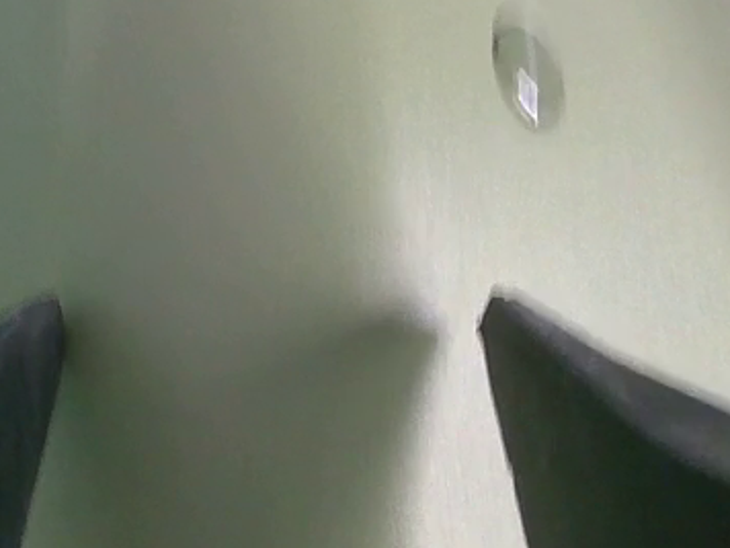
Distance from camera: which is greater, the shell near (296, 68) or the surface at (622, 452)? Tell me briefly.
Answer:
The shell near (296, 68), I'd say.
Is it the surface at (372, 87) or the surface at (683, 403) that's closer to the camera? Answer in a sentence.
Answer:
It looks like the surface at (683, 403) is nearer.
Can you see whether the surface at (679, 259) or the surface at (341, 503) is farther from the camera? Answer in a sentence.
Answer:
The surface at (679, 259) is more distant.
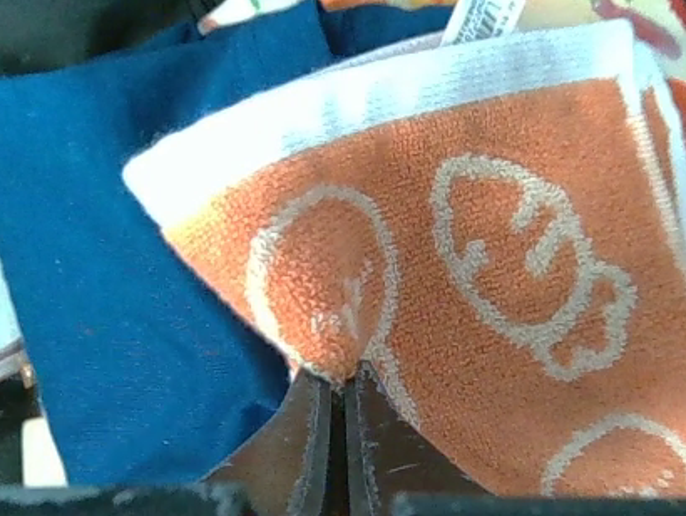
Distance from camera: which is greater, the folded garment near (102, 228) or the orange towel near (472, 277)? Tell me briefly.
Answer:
The folded garment, I'd say.
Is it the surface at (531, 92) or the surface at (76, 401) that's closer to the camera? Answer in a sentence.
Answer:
It looks like the surface at (531, 92) is nearer.
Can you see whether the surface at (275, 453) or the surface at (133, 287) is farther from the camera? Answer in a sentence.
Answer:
The surface at (133, 287) is more distant.
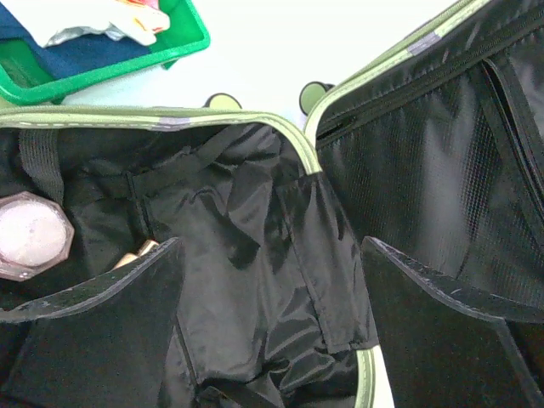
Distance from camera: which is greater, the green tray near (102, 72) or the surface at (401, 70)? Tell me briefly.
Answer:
The surface at (401, 70), I'd say.
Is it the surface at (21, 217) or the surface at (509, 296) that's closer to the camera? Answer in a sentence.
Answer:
It looks like the surface at (21, 217) is nearer.
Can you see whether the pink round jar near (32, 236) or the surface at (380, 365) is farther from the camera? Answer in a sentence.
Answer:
The surface at (380, 365) is more distant.
